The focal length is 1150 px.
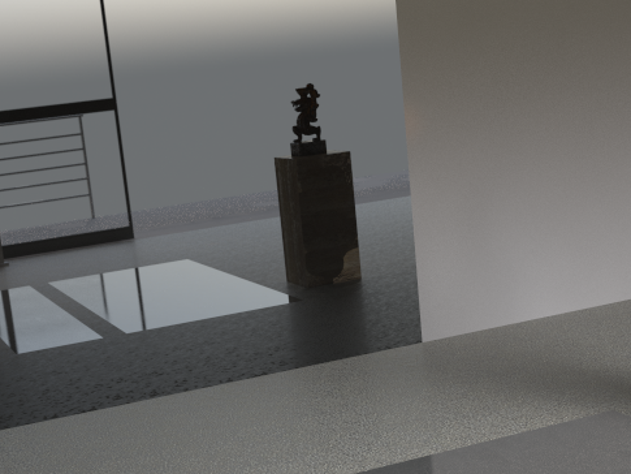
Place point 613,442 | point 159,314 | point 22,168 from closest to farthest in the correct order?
1. point 613,442
2. point 22,168
3. point 159,314

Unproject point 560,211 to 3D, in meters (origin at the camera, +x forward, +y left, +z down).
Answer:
(5.04, -1.04, -0.10)

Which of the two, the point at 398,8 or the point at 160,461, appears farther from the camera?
the point at 398,8

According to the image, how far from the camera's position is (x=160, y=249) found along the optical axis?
4313 mm

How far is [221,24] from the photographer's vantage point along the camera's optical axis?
433cm

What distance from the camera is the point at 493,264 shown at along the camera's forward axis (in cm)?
493

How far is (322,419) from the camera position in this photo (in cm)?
390

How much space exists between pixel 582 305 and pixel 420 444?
1.82 meters

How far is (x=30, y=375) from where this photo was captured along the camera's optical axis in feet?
13.6

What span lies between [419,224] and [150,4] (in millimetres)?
1404

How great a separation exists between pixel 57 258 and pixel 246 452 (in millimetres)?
1075

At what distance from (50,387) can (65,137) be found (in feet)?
3.00

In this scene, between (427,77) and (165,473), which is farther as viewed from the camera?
(427,77)

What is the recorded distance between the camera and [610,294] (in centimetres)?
520

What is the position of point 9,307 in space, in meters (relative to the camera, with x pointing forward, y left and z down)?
(4.09, 1.10, 0.25)

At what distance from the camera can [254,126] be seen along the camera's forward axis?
4423 millimetres

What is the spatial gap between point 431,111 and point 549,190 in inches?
26.5

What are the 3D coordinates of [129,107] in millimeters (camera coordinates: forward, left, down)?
(4213, 679, -471)

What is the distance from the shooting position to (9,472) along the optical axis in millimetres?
3642

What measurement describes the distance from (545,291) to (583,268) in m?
0.21

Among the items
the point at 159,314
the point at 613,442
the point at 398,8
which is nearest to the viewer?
the point at 613,442

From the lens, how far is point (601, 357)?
14.3 ft
